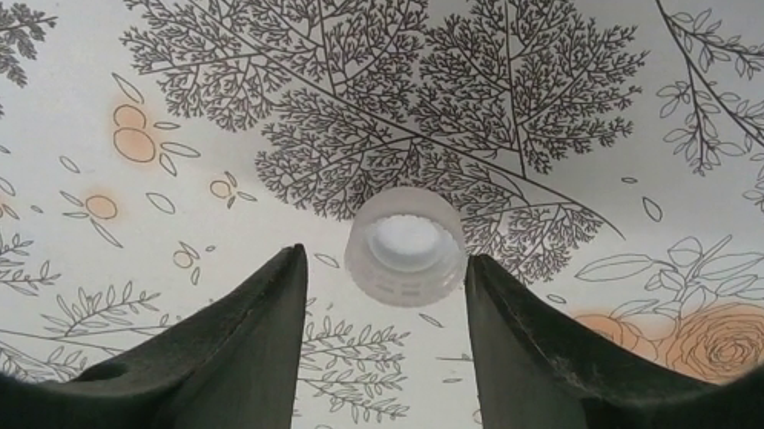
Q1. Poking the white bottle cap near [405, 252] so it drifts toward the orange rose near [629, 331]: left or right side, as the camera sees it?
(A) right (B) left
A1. B

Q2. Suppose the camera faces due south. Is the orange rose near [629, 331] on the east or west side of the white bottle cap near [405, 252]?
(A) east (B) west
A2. B

